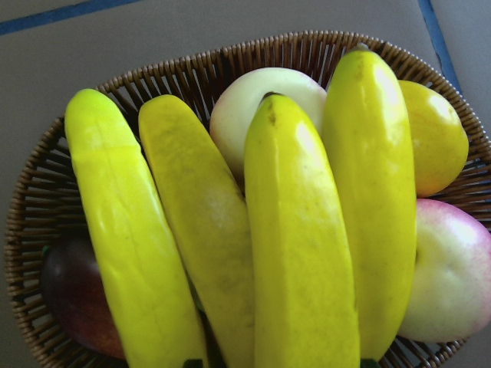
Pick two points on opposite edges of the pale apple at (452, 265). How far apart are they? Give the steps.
Actual size ≈ 7.0 cm
Edge pixels: (442, 341), (461, 210)
Apparent size = √((461 - 442)² + (341 - 210)²) = 132 px
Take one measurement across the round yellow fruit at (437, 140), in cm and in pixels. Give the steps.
Actual size ≈ 5.7 cm
Edge pixels: (430, 89), (445, 187)
Apparent size = √((445 - 430)² + (187 - 89)²) = 99 px
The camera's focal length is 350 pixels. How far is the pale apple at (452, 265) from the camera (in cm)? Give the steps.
Depth = focal length · actual size / apparent size = 350 · 7.0 / 132 = 18.6 cm
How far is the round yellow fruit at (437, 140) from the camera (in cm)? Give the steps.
Depth = focal length · actual size / apparent size = 350 · 5.7 / 99 = 20.2 cm
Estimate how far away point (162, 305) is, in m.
0.15
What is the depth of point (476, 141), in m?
0.23
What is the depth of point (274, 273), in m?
0.13
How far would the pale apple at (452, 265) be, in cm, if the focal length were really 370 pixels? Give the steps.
Depth = focal length · actual size / apparent size = 370 · 7.0 / 132 = 19.6 cm
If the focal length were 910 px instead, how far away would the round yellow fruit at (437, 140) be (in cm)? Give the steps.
Depth = focal length · actual size / apparent size = 910 · 5.7 / 99 = 52.4 cm
